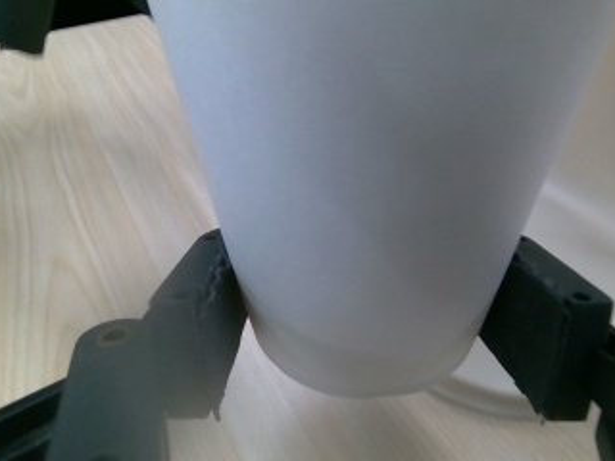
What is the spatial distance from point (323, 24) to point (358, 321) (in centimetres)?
4.4

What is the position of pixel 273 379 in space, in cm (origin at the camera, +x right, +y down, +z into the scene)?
(-1.1, 5.1, 14.5)

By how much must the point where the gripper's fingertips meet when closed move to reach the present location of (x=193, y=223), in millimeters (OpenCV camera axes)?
(-69, -10, 96)

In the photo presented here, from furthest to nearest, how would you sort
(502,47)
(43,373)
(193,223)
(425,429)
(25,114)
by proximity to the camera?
1. (25,114)
2. (193,223)
3. (43,373)
4. (425,429)
5. (502,47)

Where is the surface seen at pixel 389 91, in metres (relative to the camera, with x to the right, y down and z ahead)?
(0.008, -0.014, 0.043)

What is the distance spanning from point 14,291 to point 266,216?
0.17 m

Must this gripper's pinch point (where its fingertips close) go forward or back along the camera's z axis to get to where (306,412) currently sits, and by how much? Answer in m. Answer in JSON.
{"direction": "forward", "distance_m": 0.024}

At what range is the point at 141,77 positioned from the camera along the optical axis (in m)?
0.35

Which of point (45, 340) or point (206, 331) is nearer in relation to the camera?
point (206, 331)

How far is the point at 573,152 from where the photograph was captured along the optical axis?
6.85 inches

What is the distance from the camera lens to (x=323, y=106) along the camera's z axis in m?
0.04

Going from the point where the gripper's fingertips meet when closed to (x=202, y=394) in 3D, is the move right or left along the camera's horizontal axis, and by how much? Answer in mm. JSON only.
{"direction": "left", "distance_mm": 31}

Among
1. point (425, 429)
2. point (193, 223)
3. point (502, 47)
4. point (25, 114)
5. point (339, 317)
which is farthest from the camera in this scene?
point (25, 114)

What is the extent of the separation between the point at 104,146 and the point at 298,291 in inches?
9.62

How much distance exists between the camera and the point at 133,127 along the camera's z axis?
0.933ft

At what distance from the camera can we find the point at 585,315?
66 mm

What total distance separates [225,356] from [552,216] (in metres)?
0.16

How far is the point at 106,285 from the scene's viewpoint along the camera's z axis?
180mm

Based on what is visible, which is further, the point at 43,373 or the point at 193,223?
the point at 193,223

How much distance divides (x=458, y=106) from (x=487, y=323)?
0.191ft

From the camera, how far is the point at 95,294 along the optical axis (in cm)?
17.6

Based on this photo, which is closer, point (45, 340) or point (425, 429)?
point (425, 429)

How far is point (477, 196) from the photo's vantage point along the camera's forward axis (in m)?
0.05

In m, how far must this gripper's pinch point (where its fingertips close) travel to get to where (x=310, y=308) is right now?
0.05

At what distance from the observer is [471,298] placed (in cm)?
6.9

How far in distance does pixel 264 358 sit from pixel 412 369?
8.5 centimetres

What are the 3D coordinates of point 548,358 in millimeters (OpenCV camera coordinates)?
(42, 22, 71)
